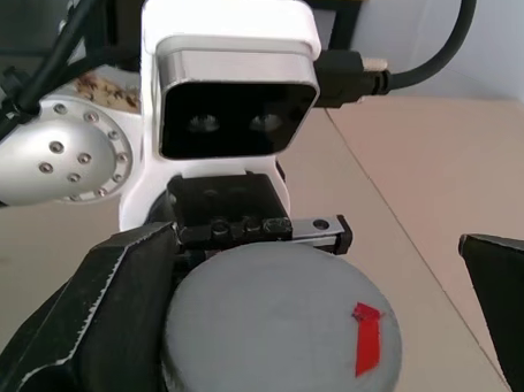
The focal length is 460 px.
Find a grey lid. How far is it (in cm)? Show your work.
Position in the image: (278, 337)
Opposite edges: (167, 315), (398, 376)
Size in pixels = sqrt((398 - 167)**2 + (376 - 315)**2) = 239 px
True size ~ 4.5 cm
Depth = focal length * true size / size in pixels = 460 * 4.5 / 239 = 8.7 cm
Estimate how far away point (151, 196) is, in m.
0.161
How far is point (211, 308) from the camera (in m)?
0.090
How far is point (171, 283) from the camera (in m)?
0.095
